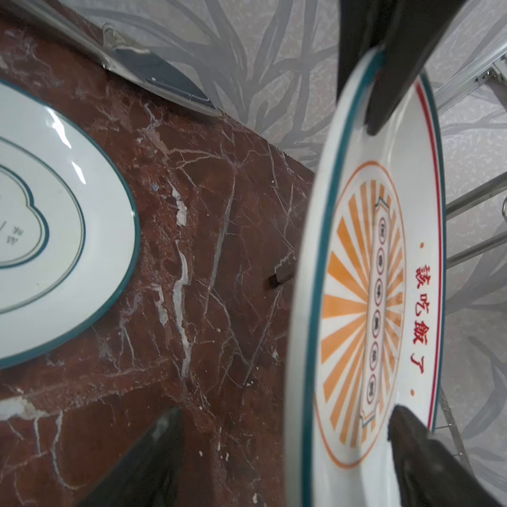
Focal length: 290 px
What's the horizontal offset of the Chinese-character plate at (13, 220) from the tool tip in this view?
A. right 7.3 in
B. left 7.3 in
B. left 7.3 in
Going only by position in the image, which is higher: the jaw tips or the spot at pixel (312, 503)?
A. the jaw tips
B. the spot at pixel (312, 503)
A. the jaw tips
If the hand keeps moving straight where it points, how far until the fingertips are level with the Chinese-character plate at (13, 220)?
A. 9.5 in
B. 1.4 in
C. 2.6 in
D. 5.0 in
D. 5.0 in
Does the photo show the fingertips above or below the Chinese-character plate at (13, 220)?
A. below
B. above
A. below
